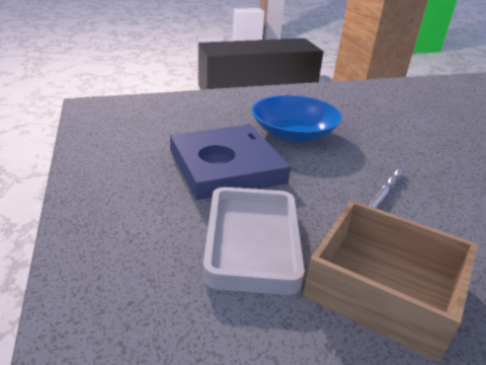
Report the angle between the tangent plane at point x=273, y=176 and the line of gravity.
0°
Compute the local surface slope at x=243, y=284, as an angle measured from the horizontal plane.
90°
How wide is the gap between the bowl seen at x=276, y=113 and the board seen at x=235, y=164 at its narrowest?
0.008m
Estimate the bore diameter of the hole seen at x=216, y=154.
0.037m
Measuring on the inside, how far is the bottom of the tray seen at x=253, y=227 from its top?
0.010m
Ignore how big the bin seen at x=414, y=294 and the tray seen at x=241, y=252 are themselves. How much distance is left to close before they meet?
0.004m
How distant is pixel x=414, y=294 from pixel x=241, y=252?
0.123m
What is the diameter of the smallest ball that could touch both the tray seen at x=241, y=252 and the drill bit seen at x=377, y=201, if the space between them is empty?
0.066m
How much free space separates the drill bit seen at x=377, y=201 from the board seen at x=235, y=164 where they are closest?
0.075m
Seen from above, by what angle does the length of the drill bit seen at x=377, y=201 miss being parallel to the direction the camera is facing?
32°
